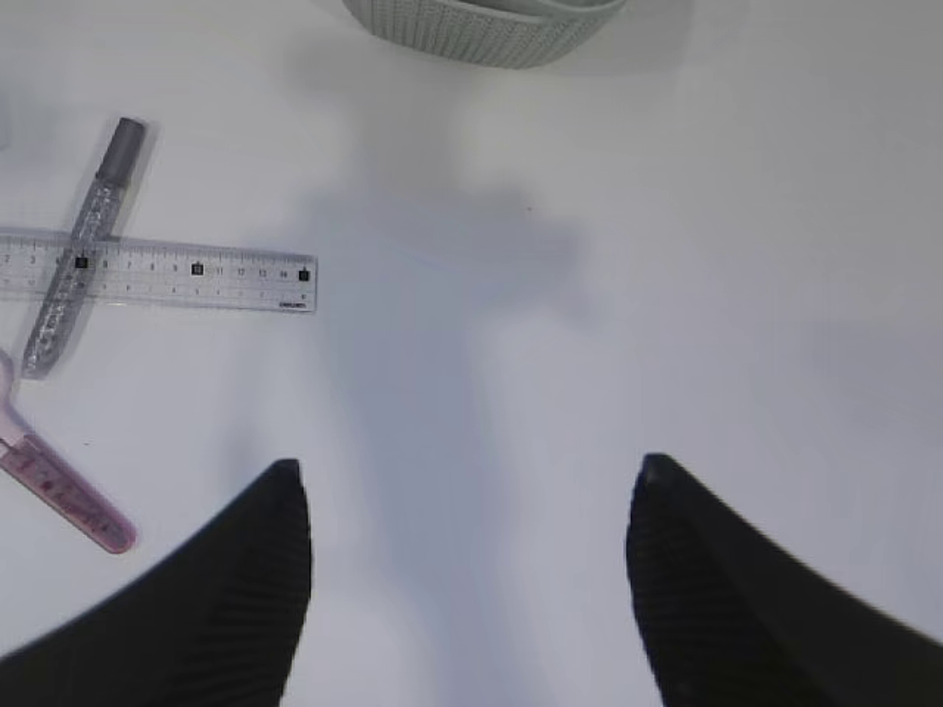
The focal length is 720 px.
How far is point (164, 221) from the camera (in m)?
0.360
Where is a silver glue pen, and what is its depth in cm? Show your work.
Location: (96, 220)
Endpoints: (32, 379), (134, 122)
Apparent size = √((134 - 32)² + (379 - 122)²) = 277 px
Real size ≈ 13.1 cm
Depth = focal length × real size / apparent size = 720 × 13.1 / 277 = 34.1 cm
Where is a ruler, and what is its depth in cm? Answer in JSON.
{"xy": [133, 271], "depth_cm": 34.7}
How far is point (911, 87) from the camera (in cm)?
44.4
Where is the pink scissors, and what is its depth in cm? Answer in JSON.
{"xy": [27, 457], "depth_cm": 33.5}
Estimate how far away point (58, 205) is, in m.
0.352
